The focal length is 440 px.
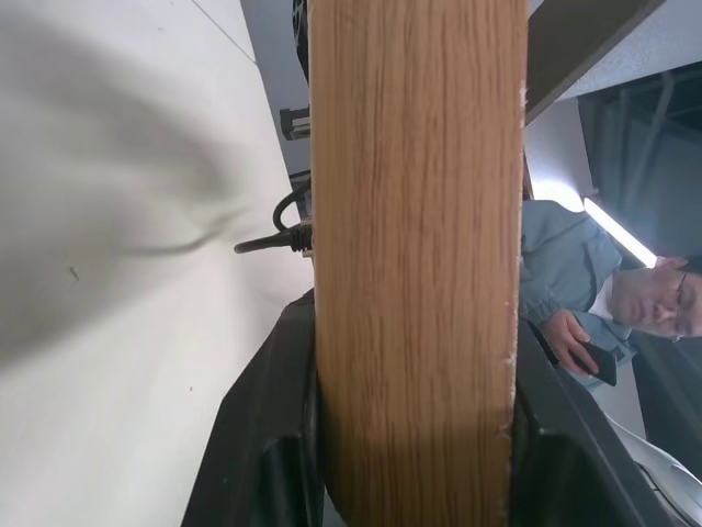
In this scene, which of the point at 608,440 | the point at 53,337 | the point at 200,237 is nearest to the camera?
the point at 608,440

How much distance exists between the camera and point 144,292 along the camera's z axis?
0.220 meters

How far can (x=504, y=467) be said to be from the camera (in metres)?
0.061

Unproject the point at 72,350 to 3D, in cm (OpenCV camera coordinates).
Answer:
(-10.7, 3.3, 16.5)

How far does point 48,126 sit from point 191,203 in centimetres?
11.3

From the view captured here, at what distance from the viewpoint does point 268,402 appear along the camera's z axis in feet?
0.198

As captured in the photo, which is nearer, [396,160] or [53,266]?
[396,160]

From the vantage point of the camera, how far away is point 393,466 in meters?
0.062

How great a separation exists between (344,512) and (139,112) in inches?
10.54

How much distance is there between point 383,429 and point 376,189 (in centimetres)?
3.4

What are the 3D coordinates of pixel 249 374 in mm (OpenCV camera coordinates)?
(-15, 17, 66)

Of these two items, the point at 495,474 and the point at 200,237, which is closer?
the point at 495,474

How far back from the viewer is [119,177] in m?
0.225

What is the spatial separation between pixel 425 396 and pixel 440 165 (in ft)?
0.106

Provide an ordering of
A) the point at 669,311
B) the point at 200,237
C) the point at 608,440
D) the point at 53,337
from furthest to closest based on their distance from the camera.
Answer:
the point at 669,311
the point at 200,237
the point at 53,337
the point at 608,440

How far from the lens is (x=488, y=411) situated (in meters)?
0.060

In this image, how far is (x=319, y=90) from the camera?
0.063m

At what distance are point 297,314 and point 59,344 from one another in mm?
130

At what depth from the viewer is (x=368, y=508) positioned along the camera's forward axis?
0.064 meters

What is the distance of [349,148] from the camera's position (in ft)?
0.200

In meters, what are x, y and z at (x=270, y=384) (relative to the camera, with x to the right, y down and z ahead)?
(-0.012, 0.018, 0.063)
